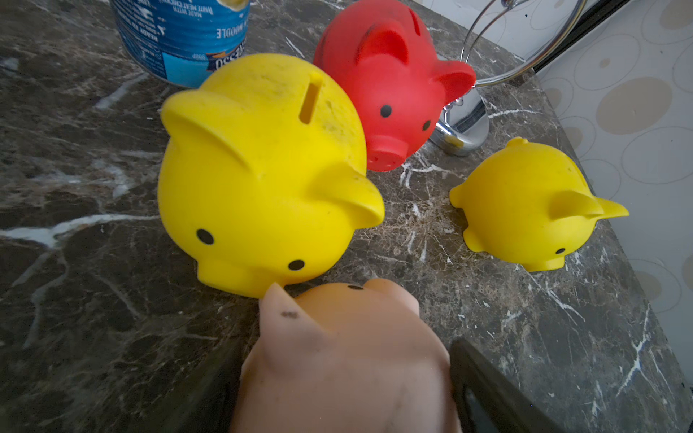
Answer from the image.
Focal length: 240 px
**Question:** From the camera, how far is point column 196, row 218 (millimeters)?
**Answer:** Approximately 94 mm.

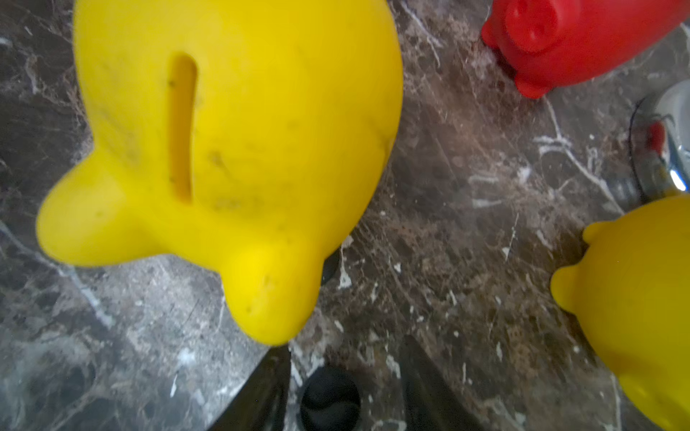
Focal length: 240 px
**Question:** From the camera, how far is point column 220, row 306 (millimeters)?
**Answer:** Approximately 135 mm.

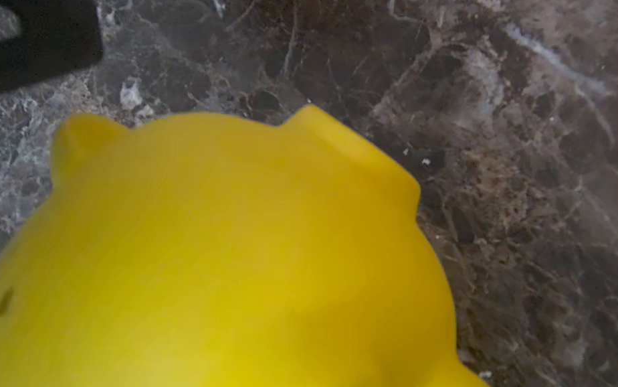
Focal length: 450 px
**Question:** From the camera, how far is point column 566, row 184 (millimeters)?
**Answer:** Approximately 138 mm.

